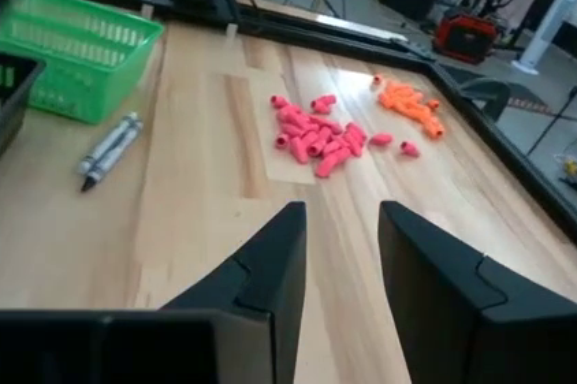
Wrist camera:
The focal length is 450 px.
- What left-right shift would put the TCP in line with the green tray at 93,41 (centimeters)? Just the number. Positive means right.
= -20.5
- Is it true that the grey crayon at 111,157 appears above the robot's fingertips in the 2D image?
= yes
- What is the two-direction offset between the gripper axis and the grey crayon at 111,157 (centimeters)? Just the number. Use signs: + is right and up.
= -14.7, -6.5
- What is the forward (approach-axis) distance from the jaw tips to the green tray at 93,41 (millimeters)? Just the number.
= 314
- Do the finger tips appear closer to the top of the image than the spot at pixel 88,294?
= yes
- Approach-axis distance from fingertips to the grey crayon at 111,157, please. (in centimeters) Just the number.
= 19.0
